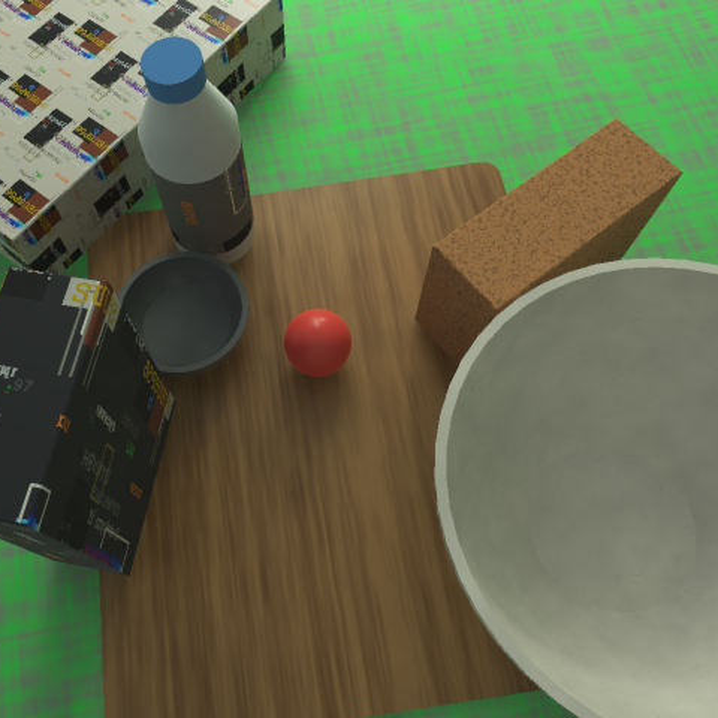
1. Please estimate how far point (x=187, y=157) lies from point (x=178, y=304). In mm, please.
108mm.
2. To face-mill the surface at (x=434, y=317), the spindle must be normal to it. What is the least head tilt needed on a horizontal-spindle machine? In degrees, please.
0 deg.
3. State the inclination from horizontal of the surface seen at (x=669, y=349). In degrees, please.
59 deg.
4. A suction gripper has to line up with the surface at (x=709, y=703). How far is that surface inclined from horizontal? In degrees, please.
59 deg.
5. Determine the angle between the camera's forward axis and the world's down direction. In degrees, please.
23 deg.
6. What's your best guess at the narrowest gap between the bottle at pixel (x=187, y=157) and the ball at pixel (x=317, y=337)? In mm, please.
67mm.
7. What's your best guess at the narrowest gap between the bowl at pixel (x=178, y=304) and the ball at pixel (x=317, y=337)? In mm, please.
23mm.
